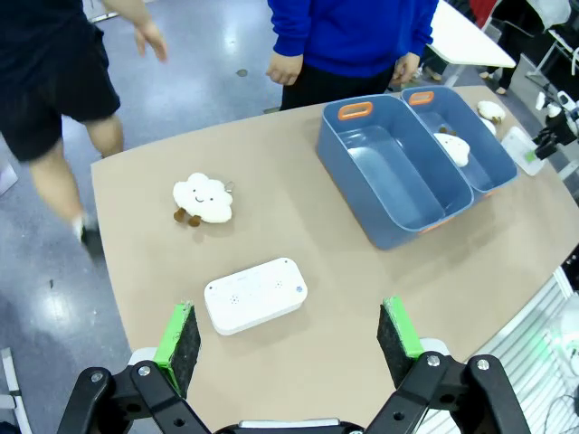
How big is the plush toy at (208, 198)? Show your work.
Actual size ≈ 9.2 cm
Opposite edges: (175, 200), (232, 198)
Size in pixels = √((232 − 175)² + (200 − 198)²) = 57 px
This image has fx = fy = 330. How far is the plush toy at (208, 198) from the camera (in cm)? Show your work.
Depth = focal length × actual size ÷ size in pixels = 330 × 9.2 ÷ 57 = 53.3 cm
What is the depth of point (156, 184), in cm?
54.1
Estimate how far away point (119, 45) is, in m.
2.027
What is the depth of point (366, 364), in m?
0.453
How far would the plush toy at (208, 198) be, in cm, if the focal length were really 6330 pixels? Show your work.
Depth = focal length × actual size ÷ size in pixels = 6330 × 9.2 ÷ 57 = 1021.7 cm
